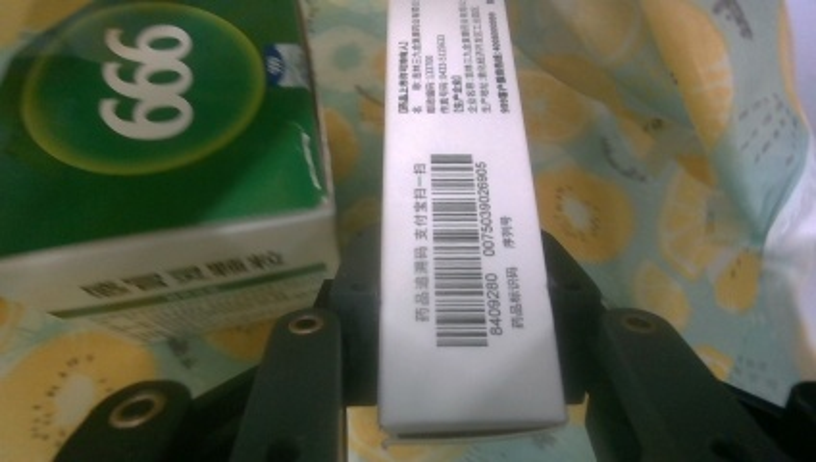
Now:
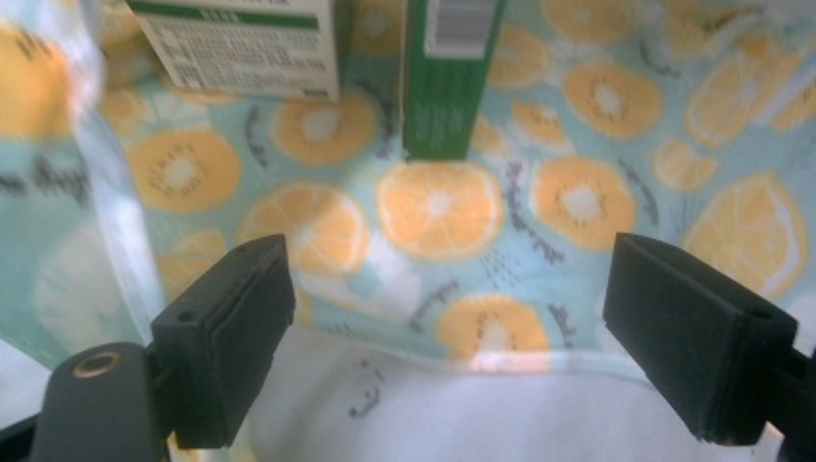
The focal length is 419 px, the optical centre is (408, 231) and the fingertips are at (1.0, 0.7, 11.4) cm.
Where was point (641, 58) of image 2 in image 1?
[606, 158]
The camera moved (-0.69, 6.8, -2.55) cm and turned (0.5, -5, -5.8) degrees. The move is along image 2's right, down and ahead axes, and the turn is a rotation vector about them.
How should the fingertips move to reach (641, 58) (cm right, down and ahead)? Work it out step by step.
Match in image 1: (606, 158)
Lens distortion: small
Without the rotation = (606, 158) rotated by (-0.5, 5, 5.8) degrees = (659, 182)
Disparity in y = 182 - 58 = 124 px
Pixels from centre = 182 - 231 = -49 px
Depth = (focal length * move down - pixels from centre * move ahead) / disparity = (419 * 6.8 - (-49) * (-2.55)) / 124 = (2849.2 - 124.95) / 124 = 2724.25 / 124 = 22.0 cm
Right of the camera = (x - centre x) * depth / focal length = (641 - 408) * 22.0 / 419 = 12.2 cm
Down from the camera = (y - centre y) * depth / focal length = (58 - 231) * 22.0 / 419 = -9.1 cm
From the fingertips = (right, down, depth) - fingertips = (12.2, -9.1, 22.0) - (1.0, 0.7, 11.4) = (11.2, -9.8, 10.6) cm
Is that point where the fingertips would close? no
